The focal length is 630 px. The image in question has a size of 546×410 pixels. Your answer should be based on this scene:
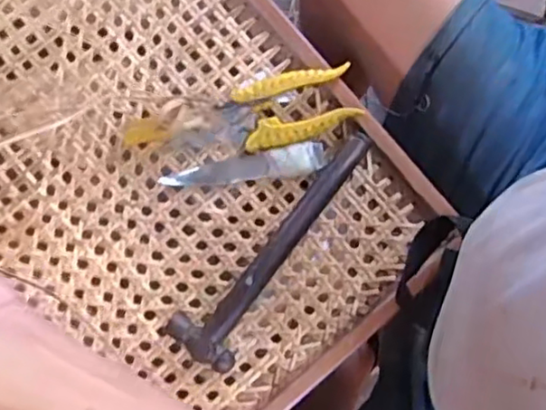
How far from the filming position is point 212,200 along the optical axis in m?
0.53

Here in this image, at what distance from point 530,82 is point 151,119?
1.049ft

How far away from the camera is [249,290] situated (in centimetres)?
50.9

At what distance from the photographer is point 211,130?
525mm

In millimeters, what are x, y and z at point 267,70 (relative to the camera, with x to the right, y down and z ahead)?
(-5, -116, 531)

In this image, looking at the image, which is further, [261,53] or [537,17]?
[537,17]

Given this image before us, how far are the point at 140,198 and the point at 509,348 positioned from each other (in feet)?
1.00

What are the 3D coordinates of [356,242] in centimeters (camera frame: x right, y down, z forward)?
(7.0, 3.0, 52.7)

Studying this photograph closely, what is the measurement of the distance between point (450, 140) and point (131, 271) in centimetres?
28.7

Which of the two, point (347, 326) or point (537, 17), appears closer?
point (347, 326)

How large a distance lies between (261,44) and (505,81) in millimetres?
209

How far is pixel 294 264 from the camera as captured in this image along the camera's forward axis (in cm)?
52.6

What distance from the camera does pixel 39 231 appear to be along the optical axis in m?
0.53

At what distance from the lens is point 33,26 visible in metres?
0.53

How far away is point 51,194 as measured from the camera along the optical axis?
52.9 cm

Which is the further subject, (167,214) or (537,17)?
(537,17)

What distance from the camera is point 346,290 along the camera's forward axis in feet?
1.73

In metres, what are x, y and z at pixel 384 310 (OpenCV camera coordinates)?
(0.089, 0.083, 0.510)

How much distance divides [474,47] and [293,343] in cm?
28.6

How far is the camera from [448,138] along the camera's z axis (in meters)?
0.53
